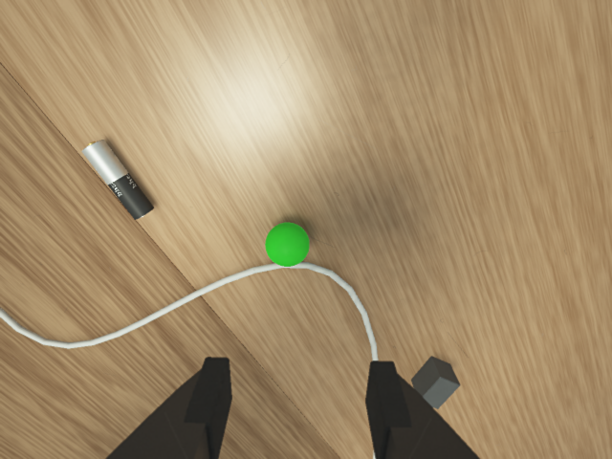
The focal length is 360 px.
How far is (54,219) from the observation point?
0.24m

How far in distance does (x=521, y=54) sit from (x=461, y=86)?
3.5 centimetres

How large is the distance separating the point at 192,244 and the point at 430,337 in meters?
0.20

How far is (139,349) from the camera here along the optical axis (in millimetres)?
286

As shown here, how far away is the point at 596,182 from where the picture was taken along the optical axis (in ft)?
0.75

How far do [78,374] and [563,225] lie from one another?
388 mm

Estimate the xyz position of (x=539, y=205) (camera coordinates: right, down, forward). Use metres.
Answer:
(0.154, -0.016, 0.235)

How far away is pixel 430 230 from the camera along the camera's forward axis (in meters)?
0.24

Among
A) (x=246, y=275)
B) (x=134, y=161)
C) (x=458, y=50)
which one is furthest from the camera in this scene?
(x=246, y=275)

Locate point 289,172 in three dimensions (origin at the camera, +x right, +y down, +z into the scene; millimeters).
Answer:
(-11, -36, 227)

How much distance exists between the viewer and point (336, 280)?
253 mm

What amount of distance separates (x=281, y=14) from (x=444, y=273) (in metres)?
0.20

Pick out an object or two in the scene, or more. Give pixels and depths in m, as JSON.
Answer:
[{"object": "ball", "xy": [287, 244], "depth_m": 0.217}, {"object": "block", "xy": [435, 382], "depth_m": 0.269}, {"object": "battery", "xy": [118, 179], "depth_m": 0.215}]

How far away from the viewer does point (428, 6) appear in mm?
190

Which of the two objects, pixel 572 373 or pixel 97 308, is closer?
pixel 97 308

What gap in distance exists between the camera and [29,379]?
29.9cm

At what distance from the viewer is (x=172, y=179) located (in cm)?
22.9

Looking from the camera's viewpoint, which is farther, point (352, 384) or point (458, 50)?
point (352, 384)
